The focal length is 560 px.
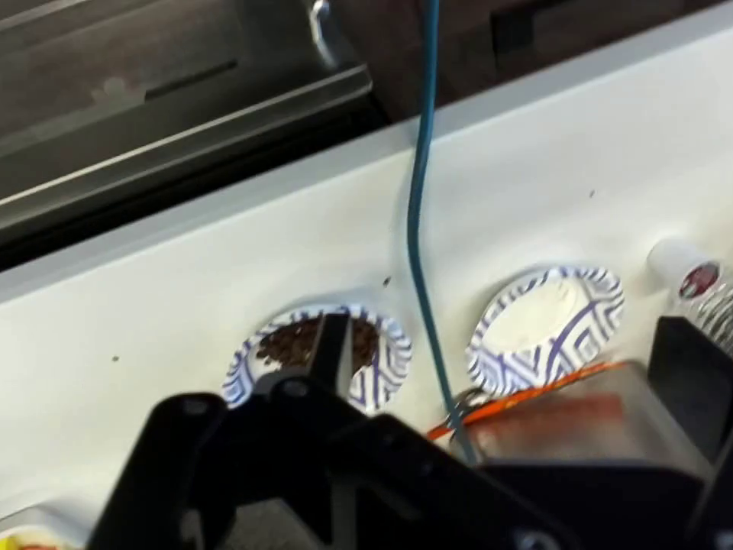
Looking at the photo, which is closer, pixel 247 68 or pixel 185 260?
pixel 185 260

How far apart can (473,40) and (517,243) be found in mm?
203

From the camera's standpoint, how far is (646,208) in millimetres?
460

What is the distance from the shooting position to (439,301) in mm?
469

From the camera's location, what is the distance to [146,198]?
0.40m

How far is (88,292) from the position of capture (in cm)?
37.9

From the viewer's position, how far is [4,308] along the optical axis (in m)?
0.37

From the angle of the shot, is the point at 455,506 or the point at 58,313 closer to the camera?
the point at 455,506

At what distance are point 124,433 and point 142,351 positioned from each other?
0.10 metres

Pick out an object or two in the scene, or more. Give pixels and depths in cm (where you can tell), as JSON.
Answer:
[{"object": "desk", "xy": [93, 321], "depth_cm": 39.5}, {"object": "blue-green cable", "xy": [414, 237]}]

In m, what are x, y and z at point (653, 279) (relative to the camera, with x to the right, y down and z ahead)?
(0.276, 0.005, 0.525)

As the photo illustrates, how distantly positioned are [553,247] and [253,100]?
0.866 feet

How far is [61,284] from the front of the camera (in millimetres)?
371

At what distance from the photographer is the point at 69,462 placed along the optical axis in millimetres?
481

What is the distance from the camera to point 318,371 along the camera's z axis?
127 millimetres

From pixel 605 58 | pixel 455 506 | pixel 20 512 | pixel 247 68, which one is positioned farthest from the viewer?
pixel 20 512

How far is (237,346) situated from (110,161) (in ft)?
0.53

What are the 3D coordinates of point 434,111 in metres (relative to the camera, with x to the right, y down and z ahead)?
(0.044, -0.106, 0.364)
